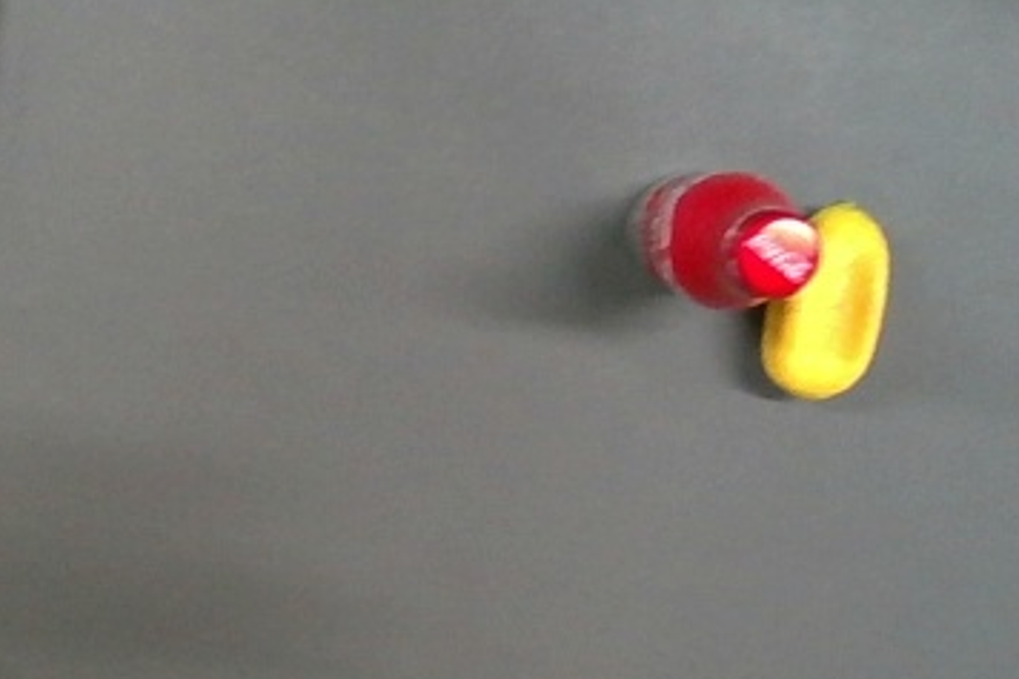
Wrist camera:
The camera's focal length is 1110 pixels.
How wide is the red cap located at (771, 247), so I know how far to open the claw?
~1.0 in
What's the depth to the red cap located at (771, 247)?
~13.7 in
